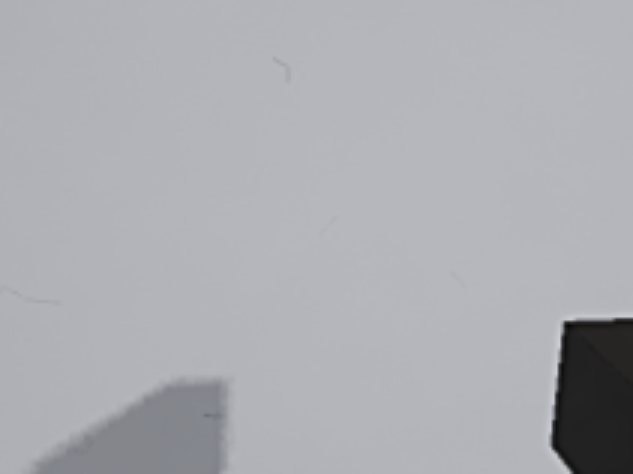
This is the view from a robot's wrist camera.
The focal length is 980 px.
Estimate the camera's range to point (94, 82). Answer in inches.
Answer:
5.5 inches
Please compute the straight-line distance between point (316, 469) and point (238, 193). Answer in inches.
Answer:
2.0 inches
which one closer to camera, point (316, 469) or point (259, 67)?
Answer:
point (259, 67)
Compute the depth of point (337, 199) in camera coordinates. Answer in inches.
Answer:
6.0 inches
Say the depth of point (487, 409). Answer in inches.
Answer:
6.7 inches
